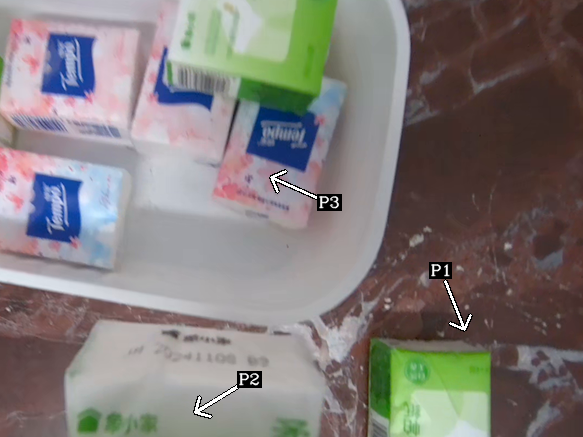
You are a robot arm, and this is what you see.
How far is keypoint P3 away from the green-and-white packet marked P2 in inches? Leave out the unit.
5.8
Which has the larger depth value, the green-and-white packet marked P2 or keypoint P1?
keypoint P1
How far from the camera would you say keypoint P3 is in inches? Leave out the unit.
7.9
